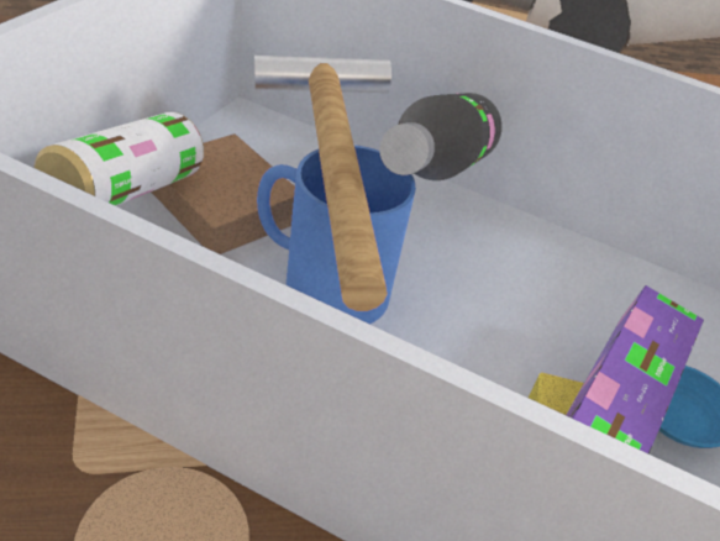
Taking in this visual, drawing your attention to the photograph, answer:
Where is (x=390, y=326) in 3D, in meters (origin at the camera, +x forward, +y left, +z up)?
(0.574, -0.024, -0.044)

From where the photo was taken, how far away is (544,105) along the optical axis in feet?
2.117

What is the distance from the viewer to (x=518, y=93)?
65.0 cm

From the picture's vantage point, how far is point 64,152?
1.618ft

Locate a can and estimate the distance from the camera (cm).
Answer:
(126, 157), 52.6 cm

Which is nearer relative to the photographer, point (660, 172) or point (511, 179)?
point (660, 172)

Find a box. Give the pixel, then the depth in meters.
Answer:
[226,197], 0.613 meters

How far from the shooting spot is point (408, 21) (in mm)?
660

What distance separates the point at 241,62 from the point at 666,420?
1.732ft

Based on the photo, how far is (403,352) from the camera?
1.078ft

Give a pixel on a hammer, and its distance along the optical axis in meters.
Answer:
[339, 159], 0.484 meters

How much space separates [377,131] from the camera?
29.11 inches

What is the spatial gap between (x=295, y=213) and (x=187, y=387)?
0.159m

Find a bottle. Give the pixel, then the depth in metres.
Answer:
(442, 136), 0.481 metres

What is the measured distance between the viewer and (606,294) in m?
0.639

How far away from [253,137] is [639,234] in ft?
1.244

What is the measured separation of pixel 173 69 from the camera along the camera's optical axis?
67.0cm

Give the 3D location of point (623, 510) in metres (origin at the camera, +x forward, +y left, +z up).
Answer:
(0.315, -0.114, -0.104)

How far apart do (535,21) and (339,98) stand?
0.309 metres
